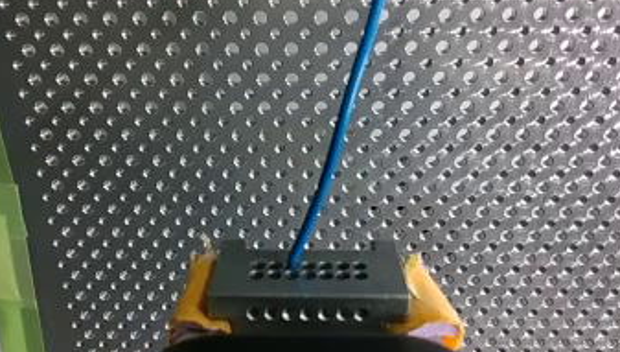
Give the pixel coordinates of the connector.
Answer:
(308, 279)

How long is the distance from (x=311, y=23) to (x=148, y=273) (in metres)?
0.239

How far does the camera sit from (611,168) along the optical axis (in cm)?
40.1

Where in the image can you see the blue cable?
[341, 126]

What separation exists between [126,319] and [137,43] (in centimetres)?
23.3

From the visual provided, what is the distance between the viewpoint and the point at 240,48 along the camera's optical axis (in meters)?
0.376

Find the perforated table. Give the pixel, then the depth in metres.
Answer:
[552, 188], 0.408 metres

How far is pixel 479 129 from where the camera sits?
393 millimetres

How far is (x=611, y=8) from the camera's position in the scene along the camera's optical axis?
359 mm

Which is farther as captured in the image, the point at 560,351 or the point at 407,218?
the point at 560,351

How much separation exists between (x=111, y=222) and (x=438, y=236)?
0.835 ft

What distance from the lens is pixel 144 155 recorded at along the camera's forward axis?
408 mm

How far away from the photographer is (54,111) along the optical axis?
39.7 cm

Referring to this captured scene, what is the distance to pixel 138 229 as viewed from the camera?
1.417 ft

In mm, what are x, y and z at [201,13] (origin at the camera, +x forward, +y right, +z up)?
(368, -71, 106)

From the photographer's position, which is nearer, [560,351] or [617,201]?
[617,201]

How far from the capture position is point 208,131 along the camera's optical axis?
1.309 ft

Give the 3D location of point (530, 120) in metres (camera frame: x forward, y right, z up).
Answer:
(0.389, 0.153, 0.038)

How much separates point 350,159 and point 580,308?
0.741 feet

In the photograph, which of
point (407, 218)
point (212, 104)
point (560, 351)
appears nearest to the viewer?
point (212, 104)
